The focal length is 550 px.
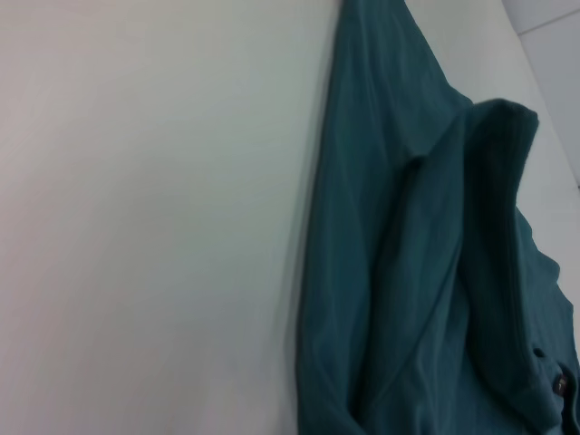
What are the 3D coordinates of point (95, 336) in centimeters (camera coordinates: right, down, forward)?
(-4.6, 2.8, 13.5)

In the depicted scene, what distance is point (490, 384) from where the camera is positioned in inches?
12.53

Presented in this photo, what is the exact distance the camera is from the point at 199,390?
158mm

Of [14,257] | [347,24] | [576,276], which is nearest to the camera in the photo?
[14,257]

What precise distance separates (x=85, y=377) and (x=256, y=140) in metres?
0.114

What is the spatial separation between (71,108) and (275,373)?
106 millimetres

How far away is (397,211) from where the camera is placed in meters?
0.284

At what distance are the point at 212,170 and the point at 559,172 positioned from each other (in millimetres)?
888

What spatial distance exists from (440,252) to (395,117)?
0.335ft

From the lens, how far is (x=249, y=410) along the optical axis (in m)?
0.173

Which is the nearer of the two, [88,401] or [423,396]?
[88,401]

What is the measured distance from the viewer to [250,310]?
185 millimetres

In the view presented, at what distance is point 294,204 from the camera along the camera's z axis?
8.84 inches

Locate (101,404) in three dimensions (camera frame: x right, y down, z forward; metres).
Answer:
(-0.043, 0.043, 0.132)

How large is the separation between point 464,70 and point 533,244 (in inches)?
7.71

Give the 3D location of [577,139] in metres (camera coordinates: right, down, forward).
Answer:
(0.543, -0.153, 1.032)

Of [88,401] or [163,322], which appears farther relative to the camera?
[163,322]

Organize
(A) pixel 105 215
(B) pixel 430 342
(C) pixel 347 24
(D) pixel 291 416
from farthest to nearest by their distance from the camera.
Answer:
(C) pixel 347 24, (B) pixel 430 342, (D) pixel 291 416, (A) pixel 105 215

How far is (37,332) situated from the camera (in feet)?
0.404

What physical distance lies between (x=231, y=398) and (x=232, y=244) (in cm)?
4.9

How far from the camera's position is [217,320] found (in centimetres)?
17.1

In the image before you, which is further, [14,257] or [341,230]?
[341,230]

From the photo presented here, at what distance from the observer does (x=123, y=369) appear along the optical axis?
0.457ft
